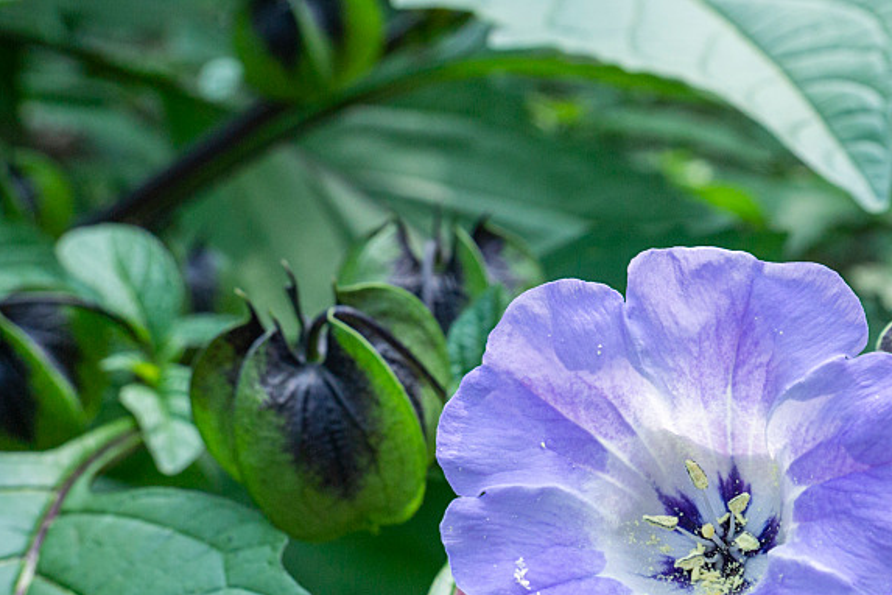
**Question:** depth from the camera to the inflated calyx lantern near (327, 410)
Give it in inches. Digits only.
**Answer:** 7.6

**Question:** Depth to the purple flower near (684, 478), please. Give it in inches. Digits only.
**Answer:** 7.3

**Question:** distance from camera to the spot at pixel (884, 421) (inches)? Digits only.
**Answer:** 6.6

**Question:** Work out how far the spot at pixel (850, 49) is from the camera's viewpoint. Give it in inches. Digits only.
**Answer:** 9.7

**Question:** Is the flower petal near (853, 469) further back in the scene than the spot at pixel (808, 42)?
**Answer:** no

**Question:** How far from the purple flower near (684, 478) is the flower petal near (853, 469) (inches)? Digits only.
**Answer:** 0.9

